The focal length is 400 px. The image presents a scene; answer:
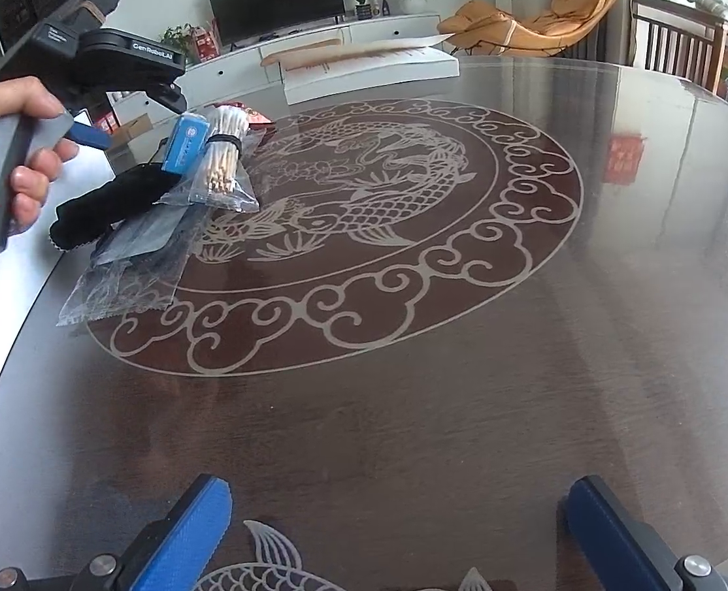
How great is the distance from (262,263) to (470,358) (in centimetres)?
12.0

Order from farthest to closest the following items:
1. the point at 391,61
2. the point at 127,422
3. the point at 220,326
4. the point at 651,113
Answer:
the point at 391,61
the point at 651,113
the point at 220,326
the point at 127,422

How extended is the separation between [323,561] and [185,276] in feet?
0.568

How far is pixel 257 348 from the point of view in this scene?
0.166 meters

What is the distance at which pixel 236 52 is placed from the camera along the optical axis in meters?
2.320

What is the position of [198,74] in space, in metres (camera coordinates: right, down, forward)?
(-1.172, -1.611, 2.376)

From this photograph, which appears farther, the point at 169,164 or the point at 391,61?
the point at 391,61

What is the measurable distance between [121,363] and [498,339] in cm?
17.9

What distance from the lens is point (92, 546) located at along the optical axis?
11.0 centimetres

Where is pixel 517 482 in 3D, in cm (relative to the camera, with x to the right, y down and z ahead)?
(4.7, 5.6, 10.7)

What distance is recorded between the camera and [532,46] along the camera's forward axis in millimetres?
1594

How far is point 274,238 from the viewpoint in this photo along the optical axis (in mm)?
223

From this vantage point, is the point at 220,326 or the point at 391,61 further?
the point at 391,61

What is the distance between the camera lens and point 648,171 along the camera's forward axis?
231mm

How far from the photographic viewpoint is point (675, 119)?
31.6 centimetres

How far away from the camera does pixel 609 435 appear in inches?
4.34

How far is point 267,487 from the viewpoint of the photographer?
0.395ft

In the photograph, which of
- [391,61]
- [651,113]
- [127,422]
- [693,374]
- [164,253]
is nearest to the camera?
[693,374]

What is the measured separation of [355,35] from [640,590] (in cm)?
293.9

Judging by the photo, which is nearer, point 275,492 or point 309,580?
point 309,580

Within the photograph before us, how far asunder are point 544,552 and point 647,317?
11.0 centimetres

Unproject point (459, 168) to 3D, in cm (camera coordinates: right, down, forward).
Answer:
(6.0, -8.4, 24.8)

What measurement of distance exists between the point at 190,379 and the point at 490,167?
0.214 m
